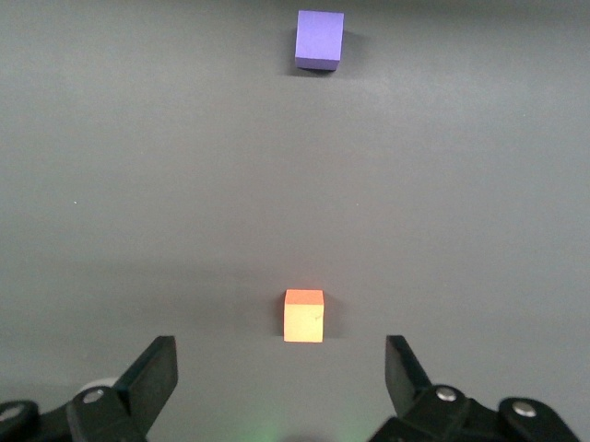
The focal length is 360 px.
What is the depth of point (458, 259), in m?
0.58
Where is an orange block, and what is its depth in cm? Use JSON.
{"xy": [303, 317], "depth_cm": 54.5}
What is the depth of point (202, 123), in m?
0.56
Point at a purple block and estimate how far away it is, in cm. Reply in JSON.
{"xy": [319, 40], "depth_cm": 47.7}
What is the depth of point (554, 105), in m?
0.53
